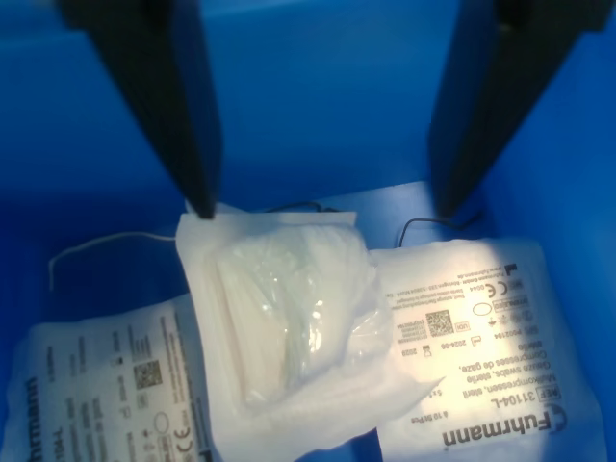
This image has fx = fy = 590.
Camera-to-pixel (87, 55) range? Answer in a sentence.
The depth is 15.7 centimetres.
How far from the camera would you say the wrapped bandage @ (289, 326) is? Tell me briefly.
Roughly 18.2 centimetres.
Pixel (64, 293) and pixel (611, 423): which one is nearer to the camera? Answer in a sentence.
Pixel (611, 423) is nearer the lens.
Let me check the distance from the wrapped bandage @ (289, 326) to pixel (64, 293). Tell me briefly.
Just about 10.9 centimetres.
